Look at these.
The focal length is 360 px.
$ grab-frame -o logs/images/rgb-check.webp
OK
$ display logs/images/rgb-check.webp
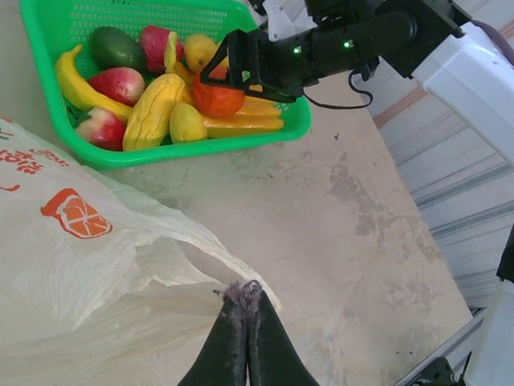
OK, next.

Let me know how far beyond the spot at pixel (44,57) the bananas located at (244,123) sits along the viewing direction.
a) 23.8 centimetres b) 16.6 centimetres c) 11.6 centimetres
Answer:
b
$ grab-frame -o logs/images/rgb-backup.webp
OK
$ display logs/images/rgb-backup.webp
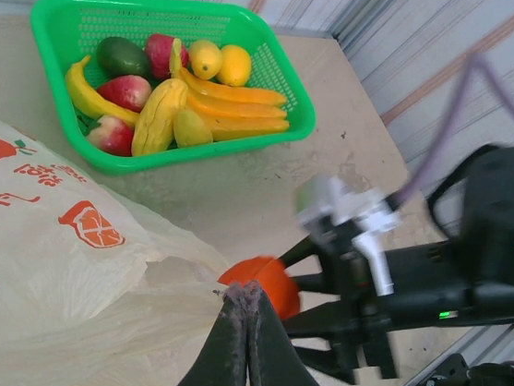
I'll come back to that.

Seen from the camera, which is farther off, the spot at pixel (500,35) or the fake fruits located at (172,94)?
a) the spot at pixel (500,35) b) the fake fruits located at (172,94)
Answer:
a
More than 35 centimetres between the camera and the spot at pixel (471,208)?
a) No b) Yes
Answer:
a
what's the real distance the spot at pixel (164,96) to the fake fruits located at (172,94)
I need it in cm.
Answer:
1.0 centimetres
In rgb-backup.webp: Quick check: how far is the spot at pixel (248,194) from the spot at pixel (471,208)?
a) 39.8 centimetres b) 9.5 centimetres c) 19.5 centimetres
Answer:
a
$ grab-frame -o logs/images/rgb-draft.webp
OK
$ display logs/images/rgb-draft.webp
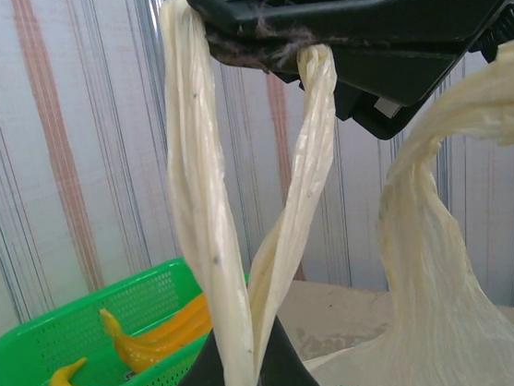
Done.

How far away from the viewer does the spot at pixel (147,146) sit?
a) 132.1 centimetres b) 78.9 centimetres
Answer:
b
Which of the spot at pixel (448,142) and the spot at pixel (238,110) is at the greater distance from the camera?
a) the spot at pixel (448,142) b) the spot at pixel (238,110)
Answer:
b
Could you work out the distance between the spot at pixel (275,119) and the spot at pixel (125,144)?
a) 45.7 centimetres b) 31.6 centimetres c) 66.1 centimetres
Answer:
b
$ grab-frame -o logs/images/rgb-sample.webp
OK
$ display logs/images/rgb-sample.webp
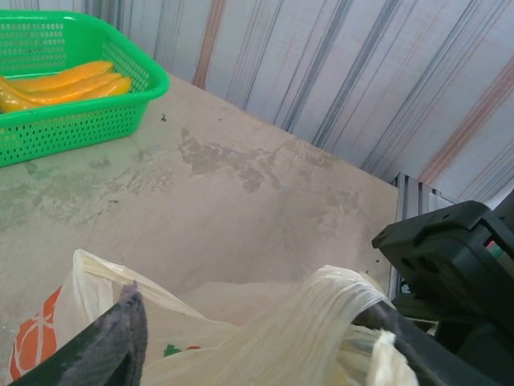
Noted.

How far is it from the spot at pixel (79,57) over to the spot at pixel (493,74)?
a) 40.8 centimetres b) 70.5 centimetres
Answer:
b
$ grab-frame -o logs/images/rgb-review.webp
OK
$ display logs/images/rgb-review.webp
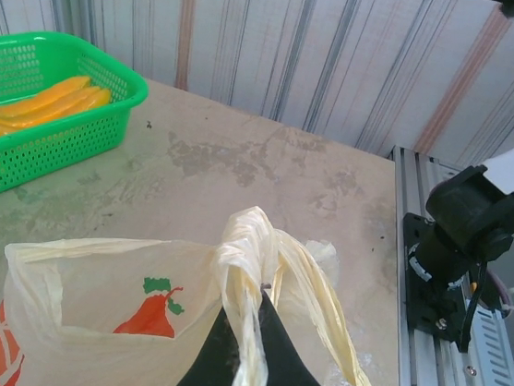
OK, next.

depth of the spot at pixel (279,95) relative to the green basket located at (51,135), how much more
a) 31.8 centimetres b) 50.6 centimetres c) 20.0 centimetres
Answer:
a
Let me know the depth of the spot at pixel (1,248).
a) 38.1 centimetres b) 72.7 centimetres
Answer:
a
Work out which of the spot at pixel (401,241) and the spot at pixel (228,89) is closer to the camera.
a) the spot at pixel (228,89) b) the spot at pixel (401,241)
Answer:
b
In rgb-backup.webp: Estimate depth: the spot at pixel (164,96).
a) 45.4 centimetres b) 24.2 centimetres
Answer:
a
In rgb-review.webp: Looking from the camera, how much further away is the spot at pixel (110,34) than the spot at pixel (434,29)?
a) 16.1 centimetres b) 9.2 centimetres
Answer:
a
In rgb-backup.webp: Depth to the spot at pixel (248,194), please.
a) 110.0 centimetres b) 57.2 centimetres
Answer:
b
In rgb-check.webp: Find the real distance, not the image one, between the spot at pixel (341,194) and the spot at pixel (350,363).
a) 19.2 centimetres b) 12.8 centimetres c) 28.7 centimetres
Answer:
c
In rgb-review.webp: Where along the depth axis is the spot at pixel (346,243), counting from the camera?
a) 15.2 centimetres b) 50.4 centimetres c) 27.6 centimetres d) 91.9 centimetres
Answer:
b
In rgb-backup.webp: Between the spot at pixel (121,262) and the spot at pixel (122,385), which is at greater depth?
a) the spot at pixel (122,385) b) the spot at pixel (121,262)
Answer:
a
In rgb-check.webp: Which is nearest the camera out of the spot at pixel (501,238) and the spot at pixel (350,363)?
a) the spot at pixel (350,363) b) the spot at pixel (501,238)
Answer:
a
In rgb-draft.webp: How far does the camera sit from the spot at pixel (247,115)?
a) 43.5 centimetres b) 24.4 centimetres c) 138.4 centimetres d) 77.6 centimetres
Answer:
d
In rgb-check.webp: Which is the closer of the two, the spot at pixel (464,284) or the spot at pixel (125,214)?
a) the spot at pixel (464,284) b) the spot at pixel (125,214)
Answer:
b
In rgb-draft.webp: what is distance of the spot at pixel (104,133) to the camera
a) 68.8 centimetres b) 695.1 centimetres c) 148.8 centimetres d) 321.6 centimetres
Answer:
a
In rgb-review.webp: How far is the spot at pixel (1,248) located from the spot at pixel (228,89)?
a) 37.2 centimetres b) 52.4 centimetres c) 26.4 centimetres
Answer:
b
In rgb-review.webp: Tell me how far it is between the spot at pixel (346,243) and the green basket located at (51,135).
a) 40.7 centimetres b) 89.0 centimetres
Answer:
a
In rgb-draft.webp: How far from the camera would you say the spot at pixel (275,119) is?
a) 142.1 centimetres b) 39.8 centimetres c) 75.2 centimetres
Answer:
c
